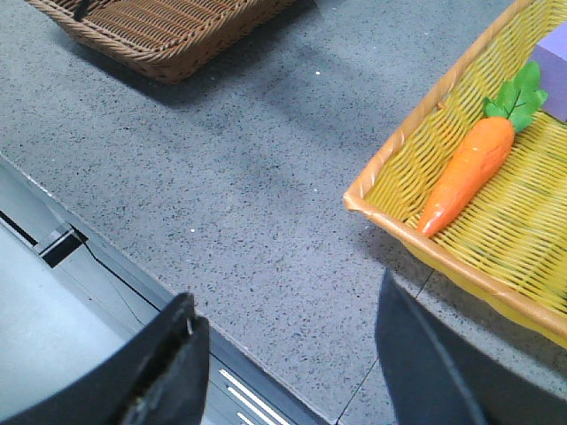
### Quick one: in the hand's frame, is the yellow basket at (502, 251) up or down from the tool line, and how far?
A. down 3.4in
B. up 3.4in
A. down 3.4in

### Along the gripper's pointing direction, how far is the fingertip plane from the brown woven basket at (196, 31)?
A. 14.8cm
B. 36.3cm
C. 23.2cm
B. 36.3cm

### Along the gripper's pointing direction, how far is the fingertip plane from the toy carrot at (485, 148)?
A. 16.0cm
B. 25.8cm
B. 25.8cm

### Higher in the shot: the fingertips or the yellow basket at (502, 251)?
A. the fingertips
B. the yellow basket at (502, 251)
B. the yellow basket at (502, 251)

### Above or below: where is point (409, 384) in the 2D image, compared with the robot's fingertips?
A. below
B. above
A. below

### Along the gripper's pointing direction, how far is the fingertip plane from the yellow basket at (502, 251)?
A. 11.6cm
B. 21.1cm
B. 21.1cm

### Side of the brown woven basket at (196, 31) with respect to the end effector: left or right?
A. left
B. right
A. left

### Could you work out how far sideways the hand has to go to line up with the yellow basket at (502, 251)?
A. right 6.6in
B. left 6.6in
A. right 6.6in

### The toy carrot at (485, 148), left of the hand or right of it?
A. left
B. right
B. right

